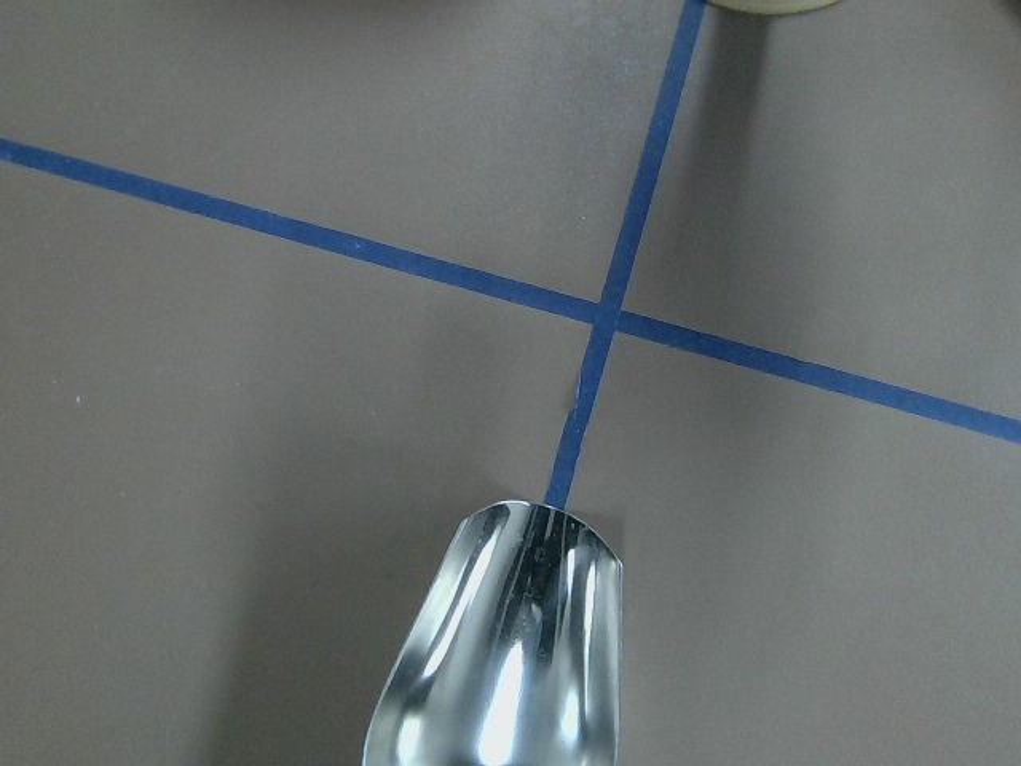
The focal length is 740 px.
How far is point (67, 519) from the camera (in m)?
0.33
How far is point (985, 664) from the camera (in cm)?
32.2
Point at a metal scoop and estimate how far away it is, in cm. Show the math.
Location: (504, 677)
Endpoints: (410, 633), (619, 633)
Size in pixels = 619 - 410 = 209 px
True size ≈ 8.7 cm
Distance from the camera = focal length · true size / size in pixels = 740 · 8.7 / 209 = 30.8 cm
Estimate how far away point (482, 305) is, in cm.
33.5
